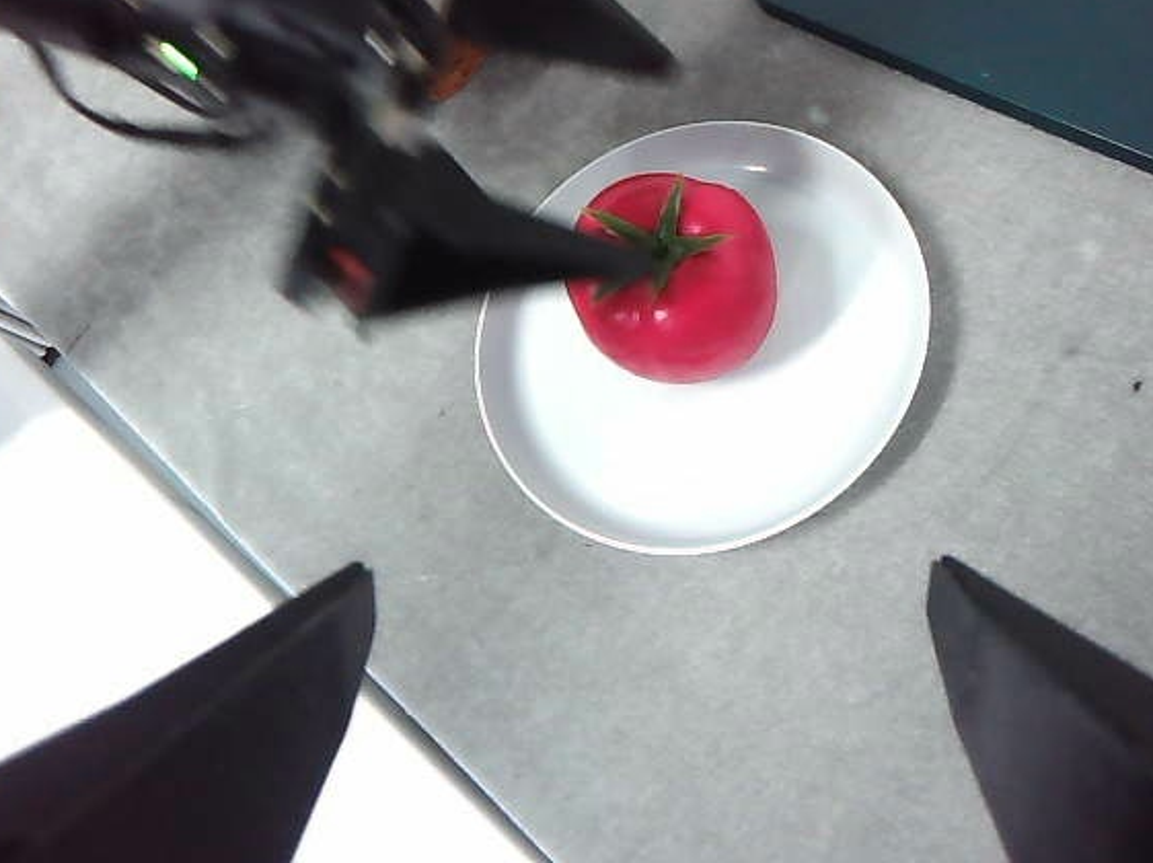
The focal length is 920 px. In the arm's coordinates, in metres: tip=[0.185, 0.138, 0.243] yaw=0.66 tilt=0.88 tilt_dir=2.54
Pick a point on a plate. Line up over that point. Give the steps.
Plate: pixel (802, 434)
Where the gripper would land: (873, 731)
Gap right in the picture ≈ -0.014 m
Gap up in the picture ≈ 0.104 m
Picture right, in the arm's axes = (cos(yaw), sin(yaw)) = (cos(0.66), sin(0.66)) = (0.790, 0.613)
Picture up, in the arm's axes = (-sin(yaw), cos(yaw)) = (-0.613, 0.790)
Move = gap right × picture right + gap up × picture up = -0.014 × (0.790, 0.613) + 0.104 × (-0.613, 0.790) = (-0.075, 0.074) m
New position = tip + move = (0.185, 0.138) + (-0.075, 0.074) = (0.110, 0.212) m
Length of the move = √((-0.075)² + 0.074²) = 0.105 m
Already lined up (within 0.02 m)? 0.105 ≥ 0.02, so no
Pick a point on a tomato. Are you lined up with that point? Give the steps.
Tomato: pixel (679, 280)
Where the gripper would land: (873, 731)
Gap right in the picture ≈ -0.042 m
Gap up in the picture ≈ 0.138 m
Picture right, in the arm's axes = (cos(yaw), sin(yaw)) = (cos(0.66), sin(0.66)) = (0.790, 0.613)
Picture up, in the arm's axes = (-sin(yaw), cos(yaw)) = (-0.613, 0.790)
Move = gap right × picture right + gap up × picture up = -0.042 × (0.790, 0.613) + 0.138 × (-0.613, 0.790) = (-0.118, 0.083) m
New position = tip + move = (0.185, 0.138) + (-0.118, 0.083) = (0.067, 0.221) m
Length of the move = √((-0.118)² + 0.083²) = 0.144 m
Lined up (within 0.02 m)? 0.144 ≥ 0.02, so no
